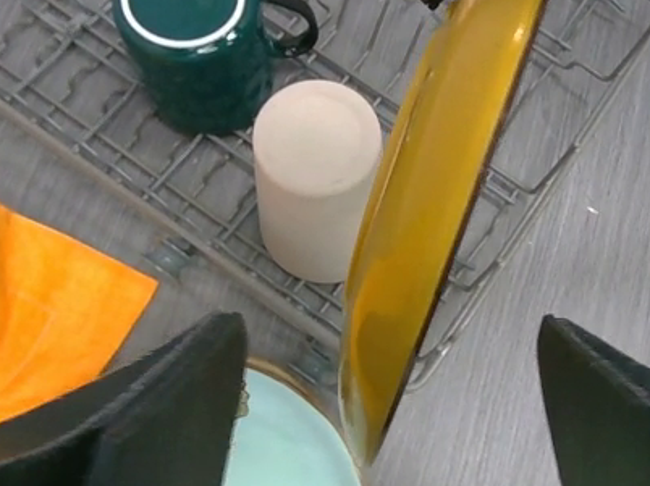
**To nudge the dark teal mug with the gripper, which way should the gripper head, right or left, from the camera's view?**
left

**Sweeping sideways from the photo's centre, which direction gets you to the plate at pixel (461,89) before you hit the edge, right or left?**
right

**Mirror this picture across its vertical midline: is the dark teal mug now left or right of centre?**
right

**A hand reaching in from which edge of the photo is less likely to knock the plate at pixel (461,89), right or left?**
left

